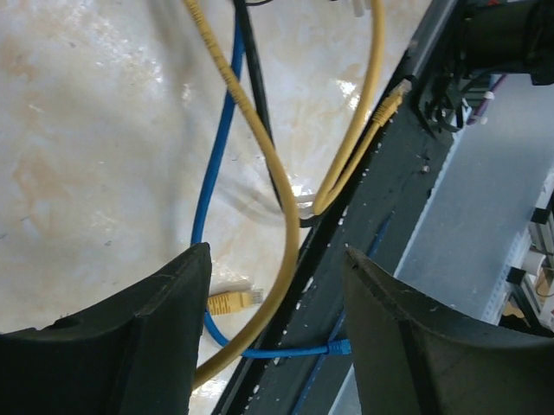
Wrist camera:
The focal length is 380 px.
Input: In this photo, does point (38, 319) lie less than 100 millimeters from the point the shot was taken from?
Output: no
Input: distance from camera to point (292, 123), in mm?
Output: 255
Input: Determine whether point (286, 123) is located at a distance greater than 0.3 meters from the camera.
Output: no
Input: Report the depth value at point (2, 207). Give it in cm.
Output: 15.5
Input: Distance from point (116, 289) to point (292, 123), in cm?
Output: 15.1
